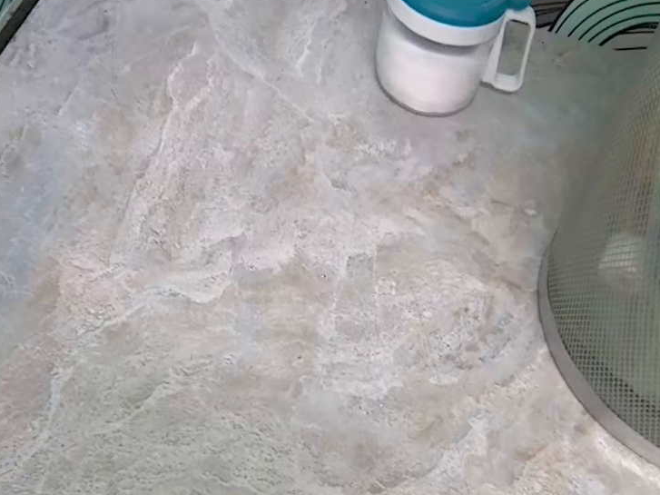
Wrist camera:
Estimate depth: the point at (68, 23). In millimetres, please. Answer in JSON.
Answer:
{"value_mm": 502}
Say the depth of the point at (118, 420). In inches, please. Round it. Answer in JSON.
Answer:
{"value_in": 13}
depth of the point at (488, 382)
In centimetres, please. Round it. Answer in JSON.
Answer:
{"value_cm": 36}
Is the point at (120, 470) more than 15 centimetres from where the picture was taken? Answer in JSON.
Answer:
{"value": true}
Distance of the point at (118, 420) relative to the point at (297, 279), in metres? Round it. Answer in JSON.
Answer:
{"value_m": 0.13}
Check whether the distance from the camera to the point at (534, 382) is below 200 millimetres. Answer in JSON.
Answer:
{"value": false}
